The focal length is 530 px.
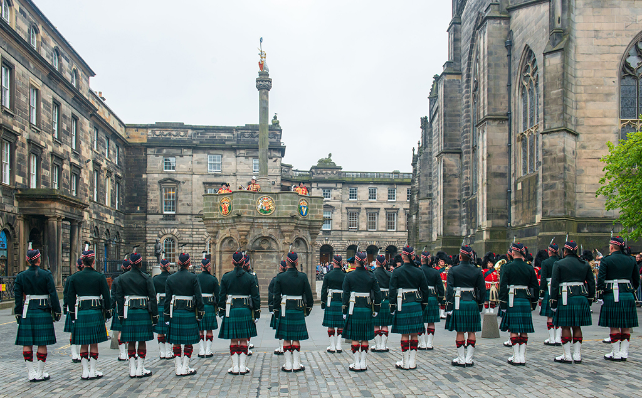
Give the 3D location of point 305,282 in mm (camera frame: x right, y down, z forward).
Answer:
(-275, 1428, 9117)

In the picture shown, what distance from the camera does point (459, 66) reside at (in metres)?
31.3

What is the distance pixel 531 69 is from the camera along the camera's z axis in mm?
22781

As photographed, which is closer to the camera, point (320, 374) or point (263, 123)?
point (320, 374)

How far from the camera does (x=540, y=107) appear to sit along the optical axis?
21.8m

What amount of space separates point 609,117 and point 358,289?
15910 millimetres

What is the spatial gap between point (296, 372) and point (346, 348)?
105 inches

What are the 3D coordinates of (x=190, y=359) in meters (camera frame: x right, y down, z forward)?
(-2.34, 2.87, 9.52)

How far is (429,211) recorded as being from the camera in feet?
127

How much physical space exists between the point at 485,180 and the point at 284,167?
3934 cm

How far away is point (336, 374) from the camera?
28.5 feet

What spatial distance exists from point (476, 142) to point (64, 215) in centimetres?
2190

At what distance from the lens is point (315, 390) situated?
7660 mm

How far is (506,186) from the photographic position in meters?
24.0

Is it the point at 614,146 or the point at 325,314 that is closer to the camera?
the point at 325,314

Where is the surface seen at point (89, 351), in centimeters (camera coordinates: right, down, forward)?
(-375, 246, 859)

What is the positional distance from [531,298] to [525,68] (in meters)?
16.8

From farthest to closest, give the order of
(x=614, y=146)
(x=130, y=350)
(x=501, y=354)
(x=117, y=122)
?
(x=117, y=122)
(x=614, y=146)
(x=501, y=354)
(x=130, y=350)

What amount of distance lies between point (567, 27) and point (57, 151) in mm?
27089

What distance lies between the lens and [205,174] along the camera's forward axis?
167ft

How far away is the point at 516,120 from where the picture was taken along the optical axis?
78.0 ft

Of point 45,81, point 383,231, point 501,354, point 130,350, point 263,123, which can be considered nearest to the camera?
point 130,350

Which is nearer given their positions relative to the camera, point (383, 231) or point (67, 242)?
point (67, 242)
